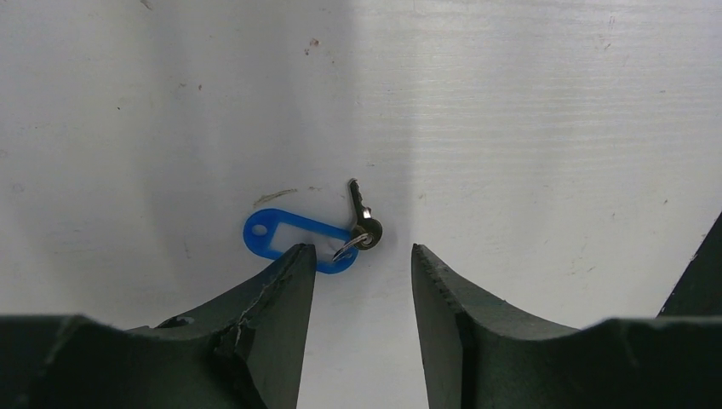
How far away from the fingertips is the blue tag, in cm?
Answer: 4.1 cm
